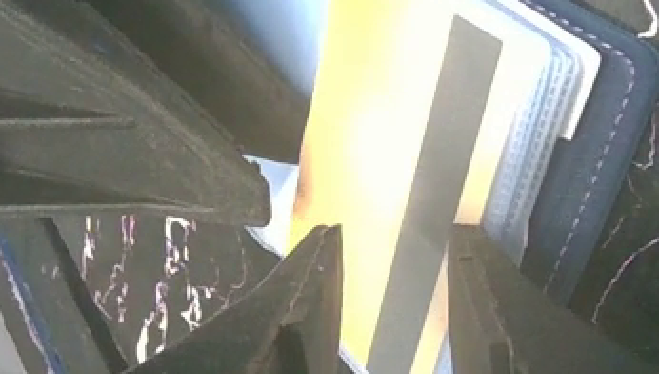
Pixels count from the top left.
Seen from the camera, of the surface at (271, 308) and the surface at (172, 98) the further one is the surface at (172, 98).
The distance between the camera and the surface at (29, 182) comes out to 0.196 metres.
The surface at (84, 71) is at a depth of 0.173 metres.
